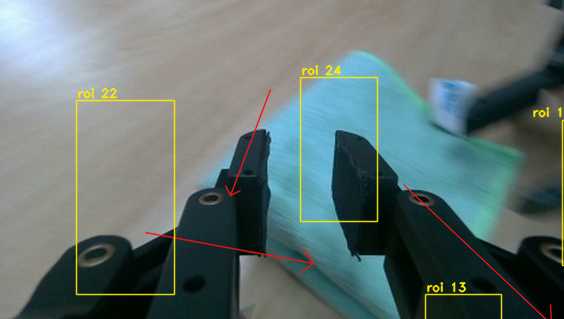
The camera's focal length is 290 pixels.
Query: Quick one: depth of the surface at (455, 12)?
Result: 0.284 m
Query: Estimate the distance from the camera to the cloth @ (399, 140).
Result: 0.176 m
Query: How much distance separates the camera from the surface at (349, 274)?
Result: 0.127 m
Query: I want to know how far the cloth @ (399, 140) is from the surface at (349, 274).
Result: 0.090 m
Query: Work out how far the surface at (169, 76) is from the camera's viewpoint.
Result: 0.194 m
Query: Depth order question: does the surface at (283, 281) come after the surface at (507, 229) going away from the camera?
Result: no
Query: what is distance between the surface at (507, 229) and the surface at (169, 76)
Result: 0.226 m
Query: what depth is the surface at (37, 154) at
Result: 0.153 m
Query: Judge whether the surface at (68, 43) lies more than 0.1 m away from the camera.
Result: yes
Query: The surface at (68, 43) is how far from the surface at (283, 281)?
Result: 0.214 m
